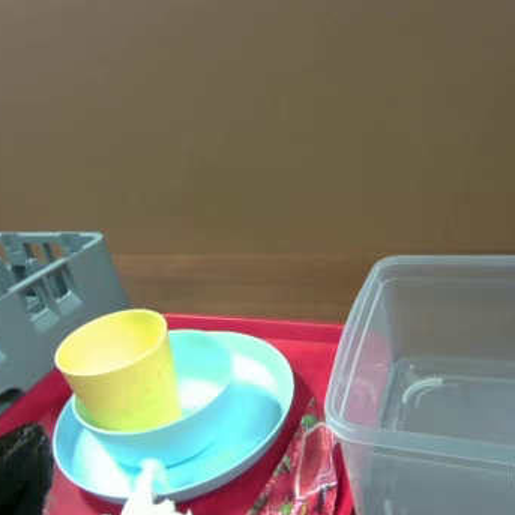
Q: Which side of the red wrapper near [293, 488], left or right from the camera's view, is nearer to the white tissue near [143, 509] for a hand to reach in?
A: Left.
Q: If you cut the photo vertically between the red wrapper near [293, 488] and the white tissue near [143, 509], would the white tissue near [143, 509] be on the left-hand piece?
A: Yes.
